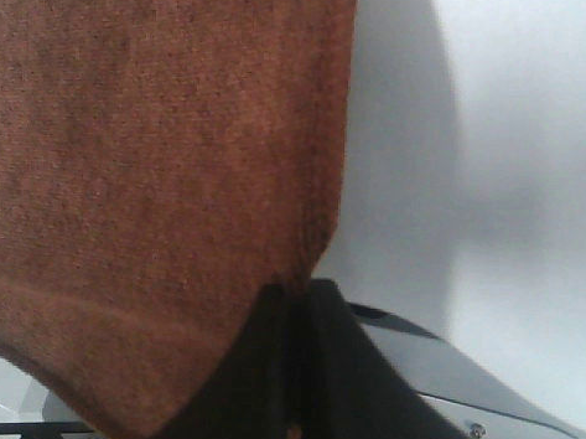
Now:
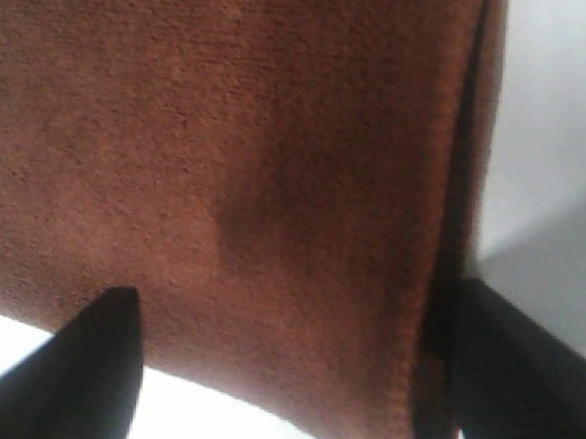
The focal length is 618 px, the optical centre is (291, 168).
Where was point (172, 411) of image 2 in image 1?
out of view
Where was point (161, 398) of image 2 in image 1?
out of view
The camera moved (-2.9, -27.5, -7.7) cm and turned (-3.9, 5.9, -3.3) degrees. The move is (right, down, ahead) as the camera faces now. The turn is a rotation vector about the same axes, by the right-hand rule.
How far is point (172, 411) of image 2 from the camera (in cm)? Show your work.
Same point in image 1: out of view, so can't triangulate
Depth by eye: about 18.8 cm
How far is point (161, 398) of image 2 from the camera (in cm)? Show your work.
Same point in image 1: out of view, so can't triangulate
Depth by eye: about 18.8 cm
